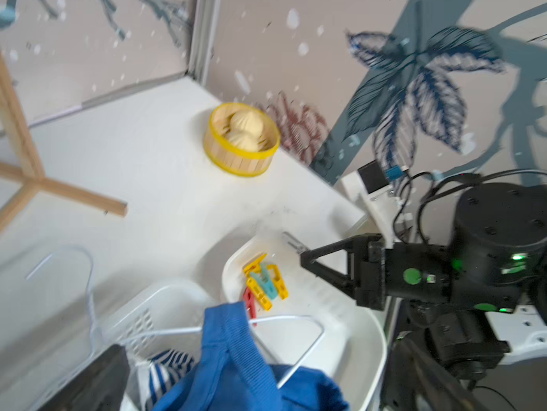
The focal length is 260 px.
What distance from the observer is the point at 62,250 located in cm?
35.3

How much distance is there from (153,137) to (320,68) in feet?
1.33

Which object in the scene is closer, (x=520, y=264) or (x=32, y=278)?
(x=520, y=264)

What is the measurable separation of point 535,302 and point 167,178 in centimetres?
51.7

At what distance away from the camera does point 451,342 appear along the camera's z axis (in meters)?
0.37

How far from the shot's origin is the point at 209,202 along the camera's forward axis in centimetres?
50.2

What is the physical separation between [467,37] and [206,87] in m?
0.64

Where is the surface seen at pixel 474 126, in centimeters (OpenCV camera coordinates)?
(38.6, -14.4, 53.8)

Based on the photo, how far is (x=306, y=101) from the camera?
674mm

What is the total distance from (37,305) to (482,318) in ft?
1.88

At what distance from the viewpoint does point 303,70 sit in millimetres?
640

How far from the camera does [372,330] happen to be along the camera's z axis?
0.41 metres

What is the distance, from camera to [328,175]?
29.50 inches

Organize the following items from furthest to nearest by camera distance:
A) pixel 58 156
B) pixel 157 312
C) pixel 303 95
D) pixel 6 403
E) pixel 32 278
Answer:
1. pixel 303 95
2. pixel 58 156
3. pixel 32 278
4. pixel 157 312
5. pixel 6 403

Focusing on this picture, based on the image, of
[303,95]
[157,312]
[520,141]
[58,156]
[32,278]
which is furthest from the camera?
[303,95]

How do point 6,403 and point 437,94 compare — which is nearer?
point 6,403

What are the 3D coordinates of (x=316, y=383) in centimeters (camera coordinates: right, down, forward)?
(4.0, 15.7, 25.2)

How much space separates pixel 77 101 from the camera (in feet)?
1.79

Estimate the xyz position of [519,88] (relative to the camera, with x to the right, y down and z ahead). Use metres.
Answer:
(0.420, -0.187, 0.480)

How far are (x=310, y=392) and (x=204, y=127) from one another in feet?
1.81

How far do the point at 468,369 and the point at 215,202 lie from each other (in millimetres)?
440

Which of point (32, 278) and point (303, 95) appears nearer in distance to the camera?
point (32, 278)

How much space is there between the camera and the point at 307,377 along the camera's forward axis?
0.25m
